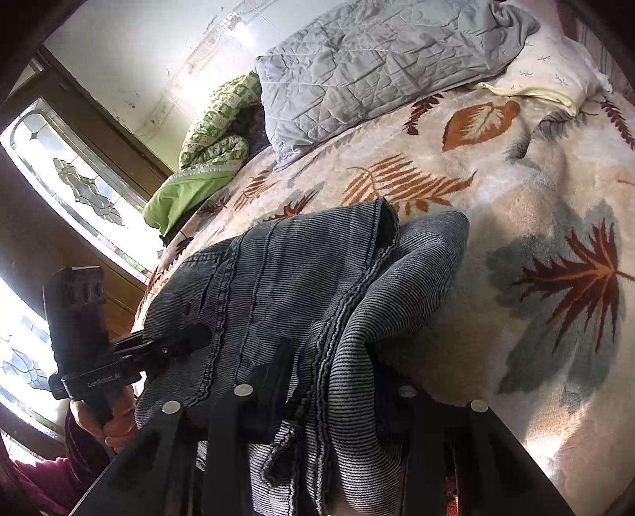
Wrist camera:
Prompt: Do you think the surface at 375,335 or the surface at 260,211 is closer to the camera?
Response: surface at 375,335

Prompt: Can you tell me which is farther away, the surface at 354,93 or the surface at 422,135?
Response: surface at 354,93

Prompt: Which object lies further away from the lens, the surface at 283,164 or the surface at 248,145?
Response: surface at 248,145

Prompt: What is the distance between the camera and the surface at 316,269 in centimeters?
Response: 15.0

